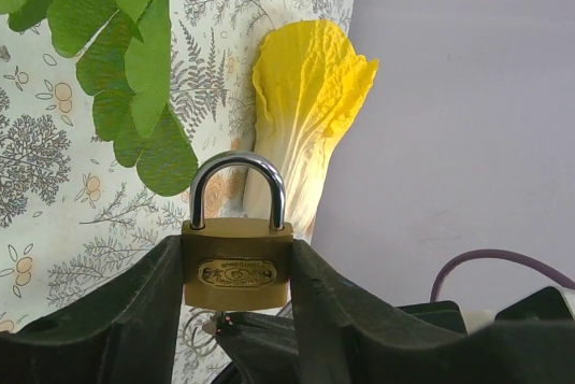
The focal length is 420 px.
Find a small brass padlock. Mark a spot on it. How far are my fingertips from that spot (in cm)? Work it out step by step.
Where the fingertips would meet: pixel (236, 246), depth ≈ 14.9 cm
Small brass padlock: pixel (238, 258), depth ≈ 13.4 cm
Forward = object depth - fingertip depth = 13.4 - 14.9 = -1.5 cm
Right of the fingertips ≈ 0.1 cm
Down from the fingertips ≈ 0.2 cm
Total distance = √(forward² + right² + down²) = √((-1.5)² + 0.1² + 0.2²) = 1.5 cm
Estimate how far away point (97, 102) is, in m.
0.130
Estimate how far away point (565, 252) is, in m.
0.614
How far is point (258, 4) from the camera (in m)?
0.391
